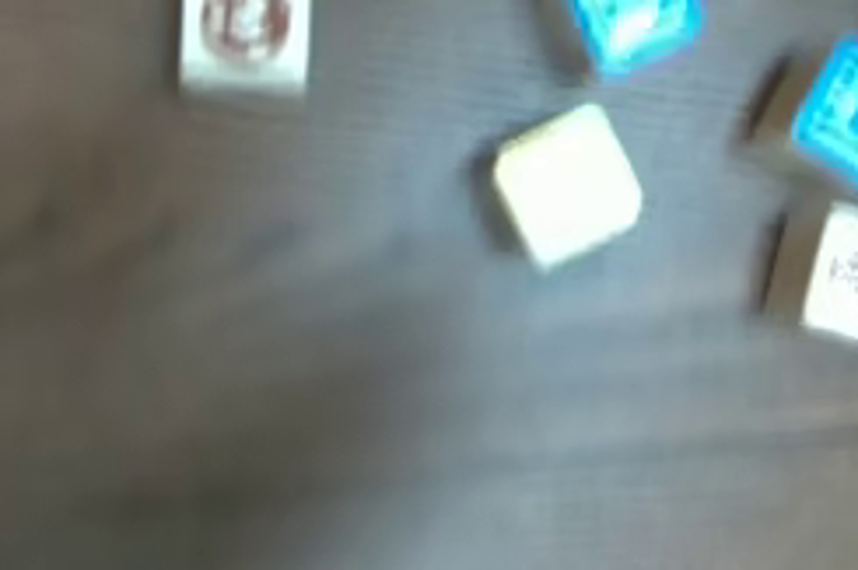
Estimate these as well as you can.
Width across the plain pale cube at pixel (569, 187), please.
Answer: 33 mm.
